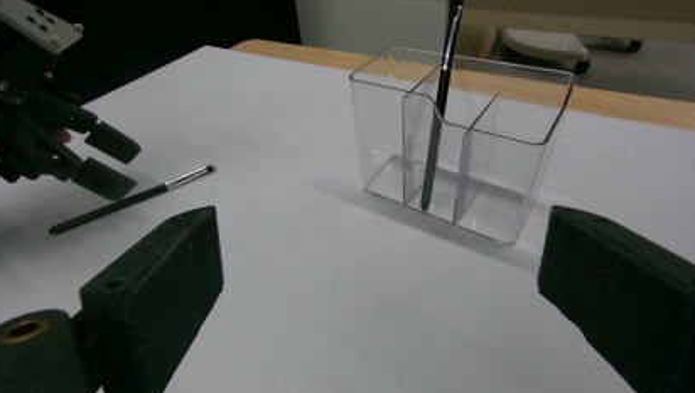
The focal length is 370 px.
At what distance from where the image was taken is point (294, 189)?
12.72 inches

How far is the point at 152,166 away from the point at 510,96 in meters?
0.339

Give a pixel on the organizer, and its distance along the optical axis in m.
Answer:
(496,149), 0.207 m

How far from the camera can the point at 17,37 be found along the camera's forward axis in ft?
0.808

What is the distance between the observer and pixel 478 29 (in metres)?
1.625

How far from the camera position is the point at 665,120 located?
363 millimetres

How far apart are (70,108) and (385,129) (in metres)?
0.263

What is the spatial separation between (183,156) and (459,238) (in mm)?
291

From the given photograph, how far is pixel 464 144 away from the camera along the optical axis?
0.218 m

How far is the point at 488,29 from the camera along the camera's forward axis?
1.745 m

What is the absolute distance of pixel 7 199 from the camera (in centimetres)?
36.1

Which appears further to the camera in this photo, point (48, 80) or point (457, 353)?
point (48, 80)

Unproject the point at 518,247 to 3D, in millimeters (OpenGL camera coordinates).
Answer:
(117, -35, -250)

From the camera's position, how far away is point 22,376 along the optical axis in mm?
47

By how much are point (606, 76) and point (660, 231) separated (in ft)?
5.471

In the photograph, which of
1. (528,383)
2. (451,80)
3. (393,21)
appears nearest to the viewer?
(528,383)

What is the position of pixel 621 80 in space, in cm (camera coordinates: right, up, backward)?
(113.8, 48.3, -151.4)

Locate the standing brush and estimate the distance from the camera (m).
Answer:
[437, 123], 0.221 m

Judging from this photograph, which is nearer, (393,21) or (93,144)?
(93,144)
